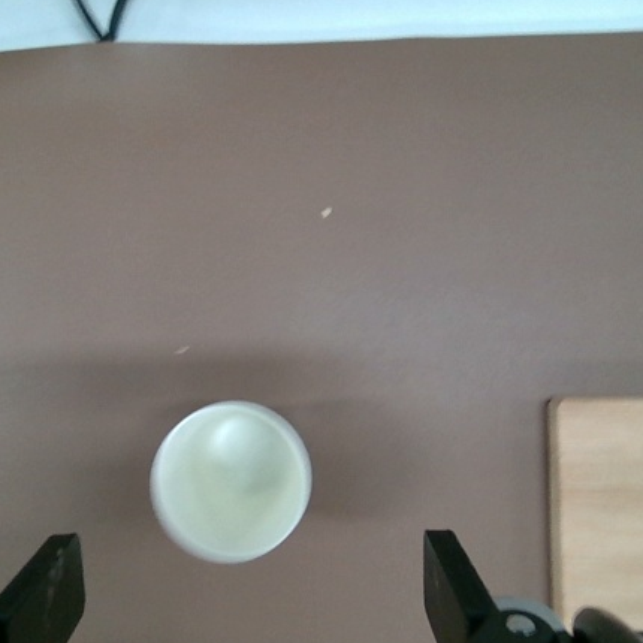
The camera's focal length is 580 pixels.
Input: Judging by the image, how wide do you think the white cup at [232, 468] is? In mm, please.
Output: Approx. 81 mm
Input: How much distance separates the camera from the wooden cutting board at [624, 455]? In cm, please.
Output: Approx. 33.7 cm
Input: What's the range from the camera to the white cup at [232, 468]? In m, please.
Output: Approx. 0.361 m
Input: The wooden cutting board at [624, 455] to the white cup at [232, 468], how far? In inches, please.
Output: Approx. 9.2 in
